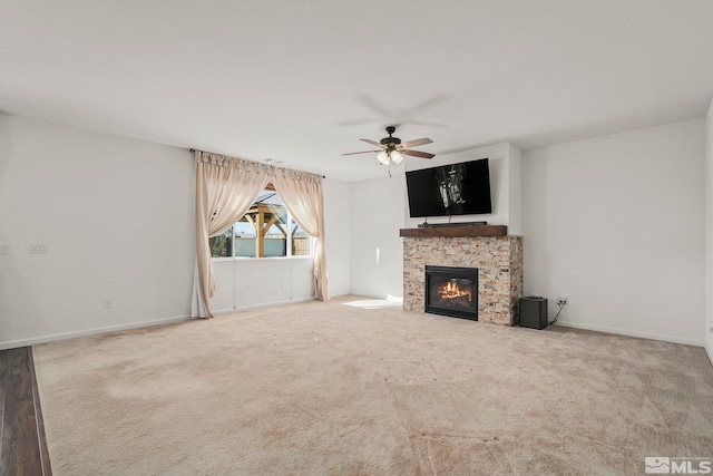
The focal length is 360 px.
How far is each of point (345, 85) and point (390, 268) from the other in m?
4.54

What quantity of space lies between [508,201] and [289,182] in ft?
12.7

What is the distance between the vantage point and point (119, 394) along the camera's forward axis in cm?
279

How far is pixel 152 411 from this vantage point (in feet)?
8.19

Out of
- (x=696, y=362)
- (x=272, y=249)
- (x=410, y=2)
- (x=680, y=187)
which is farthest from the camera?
(x=272, y=249)

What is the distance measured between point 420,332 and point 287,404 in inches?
94.7

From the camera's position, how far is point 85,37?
2486 mm

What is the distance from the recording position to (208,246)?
560cm

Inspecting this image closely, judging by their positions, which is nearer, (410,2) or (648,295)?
(410,2)

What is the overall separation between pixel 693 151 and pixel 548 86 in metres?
2.35

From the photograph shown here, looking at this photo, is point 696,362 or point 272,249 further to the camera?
point 272,249

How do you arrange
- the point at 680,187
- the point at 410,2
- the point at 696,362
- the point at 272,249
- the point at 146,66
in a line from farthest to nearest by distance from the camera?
the point at 272,249 → the point at 680,187 → the point at 696,362 → the point at 146,66 → the point at 410,2

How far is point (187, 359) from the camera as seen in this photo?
3.59 meters

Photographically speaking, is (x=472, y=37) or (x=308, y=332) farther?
(x=308, y=332)

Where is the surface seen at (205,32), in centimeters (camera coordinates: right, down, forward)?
(-103, -140, 243)

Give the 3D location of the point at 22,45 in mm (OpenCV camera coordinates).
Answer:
(-2400, -1387, 2568)

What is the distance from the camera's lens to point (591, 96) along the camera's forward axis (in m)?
3.46

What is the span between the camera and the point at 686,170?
4.16 metres

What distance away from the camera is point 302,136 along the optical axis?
4762 millimetres

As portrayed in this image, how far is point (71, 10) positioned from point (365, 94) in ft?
7.26

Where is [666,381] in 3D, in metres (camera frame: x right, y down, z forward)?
(2.60, 1.20, 2.99)

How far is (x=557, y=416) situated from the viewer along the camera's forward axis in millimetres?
2406

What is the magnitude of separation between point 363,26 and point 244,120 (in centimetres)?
226
